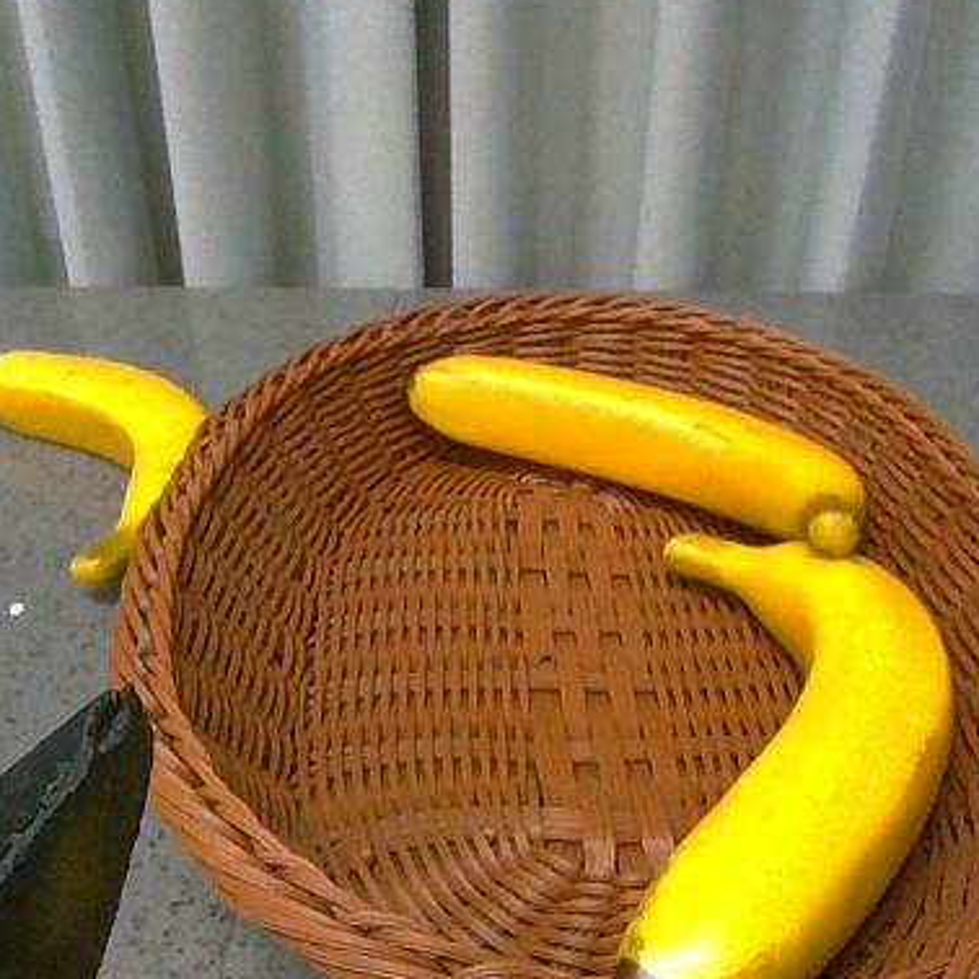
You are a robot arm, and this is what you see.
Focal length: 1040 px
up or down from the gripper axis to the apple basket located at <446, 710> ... down
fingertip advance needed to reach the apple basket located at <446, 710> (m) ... 0.16
